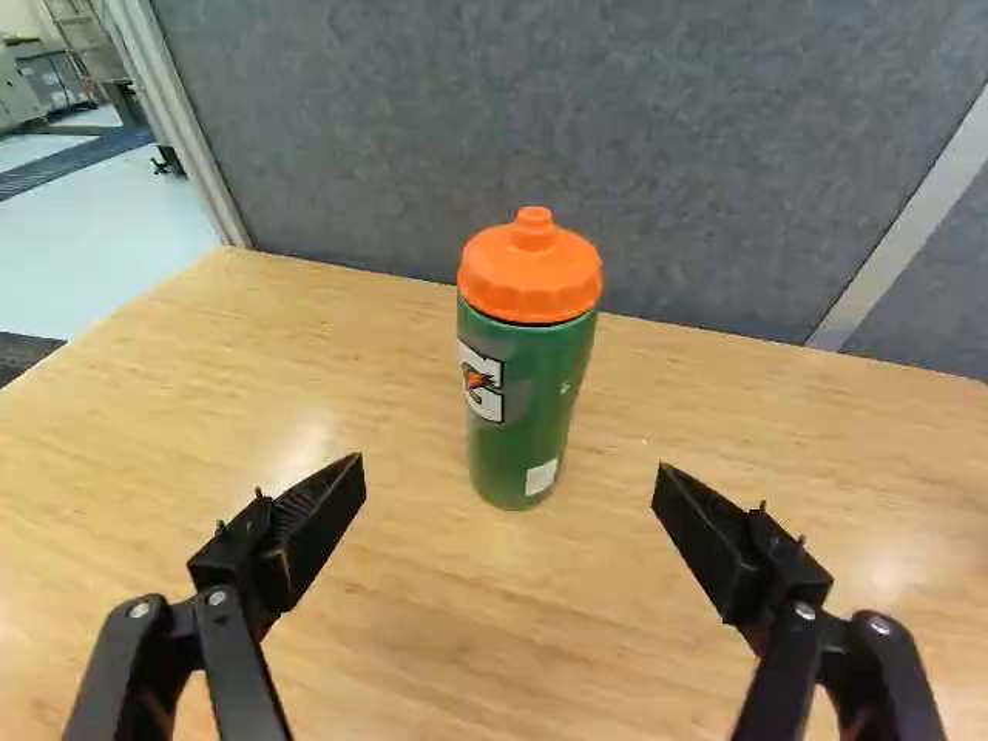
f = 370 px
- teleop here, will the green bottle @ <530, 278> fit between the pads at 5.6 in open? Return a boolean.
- true
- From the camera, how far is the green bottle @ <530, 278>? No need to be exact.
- The camera is 16 cm from the green bottle @ <530, 278>.
